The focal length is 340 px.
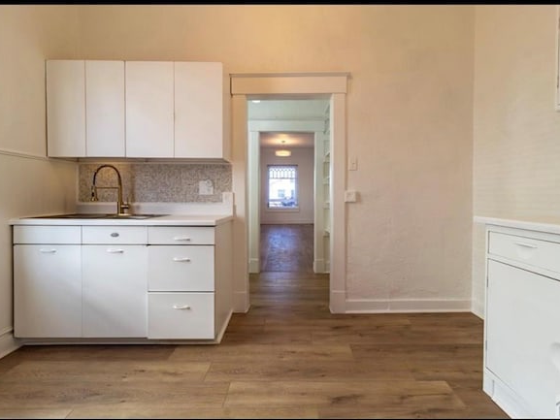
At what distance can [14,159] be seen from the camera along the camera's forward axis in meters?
2.24

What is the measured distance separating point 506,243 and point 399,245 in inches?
55.1

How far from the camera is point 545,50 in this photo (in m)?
2.14

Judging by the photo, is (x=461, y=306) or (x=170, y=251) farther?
(x=461, y=306)

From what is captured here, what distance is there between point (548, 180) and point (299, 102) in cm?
310

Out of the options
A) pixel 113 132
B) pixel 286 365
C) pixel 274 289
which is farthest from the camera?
pixel 274 289

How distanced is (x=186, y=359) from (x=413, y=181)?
7.30 feet

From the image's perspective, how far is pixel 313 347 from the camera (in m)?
2.25

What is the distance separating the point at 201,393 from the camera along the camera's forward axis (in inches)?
68.8

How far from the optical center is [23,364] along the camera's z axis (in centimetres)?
206

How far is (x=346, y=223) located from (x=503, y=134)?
1.34m

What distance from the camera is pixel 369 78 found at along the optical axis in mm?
2889

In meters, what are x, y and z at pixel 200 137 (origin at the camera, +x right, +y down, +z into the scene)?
(-0.60, -0.55, 2.59)

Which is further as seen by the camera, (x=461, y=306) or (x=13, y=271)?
(x=461, y=306)

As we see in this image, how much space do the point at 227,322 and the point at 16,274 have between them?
146cm

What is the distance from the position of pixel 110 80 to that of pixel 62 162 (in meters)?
0.80

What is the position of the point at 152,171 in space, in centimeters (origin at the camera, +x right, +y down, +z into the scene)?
(-108, -33, 294)

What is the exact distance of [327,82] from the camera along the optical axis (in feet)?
9.43

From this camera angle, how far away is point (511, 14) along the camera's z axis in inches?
95.9

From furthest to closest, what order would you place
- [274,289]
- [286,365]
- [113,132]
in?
[274,289] > [113,132] > [286,365]

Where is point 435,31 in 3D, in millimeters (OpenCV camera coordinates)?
(1304, -1498, 2866)

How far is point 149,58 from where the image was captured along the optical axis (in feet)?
9.49

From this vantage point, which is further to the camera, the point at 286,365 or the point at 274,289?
the point at 274,289
